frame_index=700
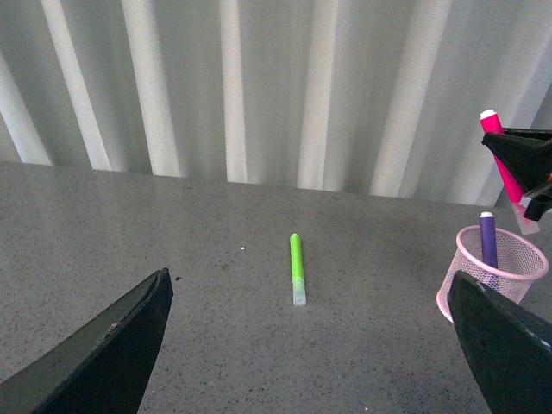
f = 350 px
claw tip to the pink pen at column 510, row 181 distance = 12.0 in
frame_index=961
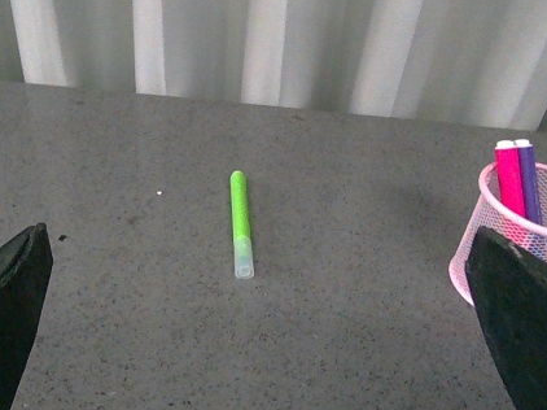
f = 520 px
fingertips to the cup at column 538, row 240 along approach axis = 7.7 in
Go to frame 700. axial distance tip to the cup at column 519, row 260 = 9.4 in
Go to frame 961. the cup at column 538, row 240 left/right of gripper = right
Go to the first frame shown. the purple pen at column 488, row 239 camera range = 15.7 in
